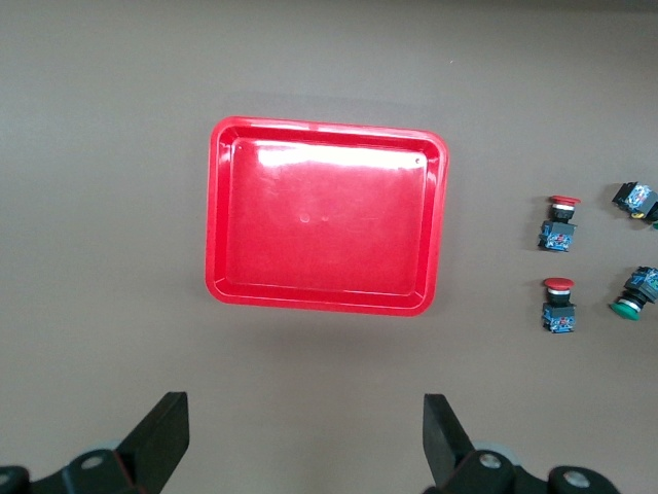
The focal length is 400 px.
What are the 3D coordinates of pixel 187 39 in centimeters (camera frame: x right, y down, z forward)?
(-20.4, -29.9, 55.9)

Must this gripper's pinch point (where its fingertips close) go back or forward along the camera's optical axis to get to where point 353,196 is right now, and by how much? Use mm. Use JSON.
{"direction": "forward", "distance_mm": 423}

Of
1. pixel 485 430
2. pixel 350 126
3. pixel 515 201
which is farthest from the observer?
pixel 485 430

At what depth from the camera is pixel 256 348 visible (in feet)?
2.018

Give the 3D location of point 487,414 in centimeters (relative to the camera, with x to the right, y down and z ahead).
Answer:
(24.7, 25.8, 62.8)

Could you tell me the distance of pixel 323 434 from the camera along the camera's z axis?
0.632 meters

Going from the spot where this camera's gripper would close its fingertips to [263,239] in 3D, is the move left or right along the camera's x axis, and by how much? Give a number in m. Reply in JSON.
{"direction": "left", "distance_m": 0.092}

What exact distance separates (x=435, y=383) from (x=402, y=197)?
0.965ft

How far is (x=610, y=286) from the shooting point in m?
0.606

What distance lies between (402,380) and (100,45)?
26.06 inches

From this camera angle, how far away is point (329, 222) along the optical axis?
592 mm

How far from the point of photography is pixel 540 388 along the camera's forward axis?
62.4 centimetres

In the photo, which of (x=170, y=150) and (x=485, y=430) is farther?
(x=485, y=430)

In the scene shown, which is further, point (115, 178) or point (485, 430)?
point (485, 430)

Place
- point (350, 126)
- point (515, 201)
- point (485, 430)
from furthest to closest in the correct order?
point (485, 430), point (515, 201), point (350, 126)

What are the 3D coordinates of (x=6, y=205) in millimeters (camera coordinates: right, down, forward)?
(-484, -69, 587)

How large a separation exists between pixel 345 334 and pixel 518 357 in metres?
0.272

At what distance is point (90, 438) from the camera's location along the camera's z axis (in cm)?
63.3

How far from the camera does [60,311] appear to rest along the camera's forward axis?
60.7cm

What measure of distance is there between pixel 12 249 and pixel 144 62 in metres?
0.343

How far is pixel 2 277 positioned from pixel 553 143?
84.8 cm

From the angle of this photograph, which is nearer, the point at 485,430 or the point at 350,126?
the point at 350,126

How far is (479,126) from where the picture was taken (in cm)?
57.5

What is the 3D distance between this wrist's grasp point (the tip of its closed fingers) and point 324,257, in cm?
43.7

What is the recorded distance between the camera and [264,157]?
58.0 cm

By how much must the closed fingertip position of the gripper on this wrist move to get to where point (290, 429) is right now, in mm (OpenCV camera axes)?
(-56, 221, 467)

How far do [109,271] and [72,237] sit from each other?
2.90 inches
